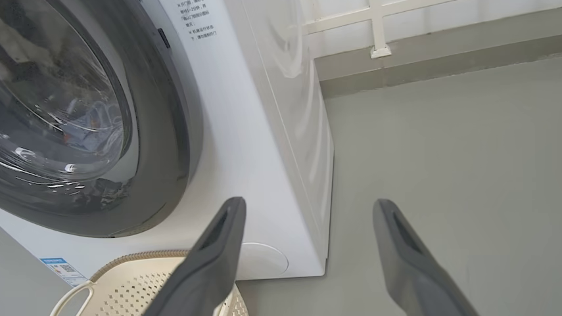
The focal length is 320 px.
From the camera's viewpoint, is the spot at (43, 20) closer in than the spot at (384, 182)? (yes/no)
Yes.
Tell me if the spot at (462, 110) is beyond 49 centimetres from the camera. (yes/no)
Yes.
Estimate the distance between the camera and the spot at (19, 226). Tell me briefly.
I'd say 60.4 centimetres.
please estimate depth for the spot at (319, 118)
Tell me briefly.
67.7 centimetres or so.
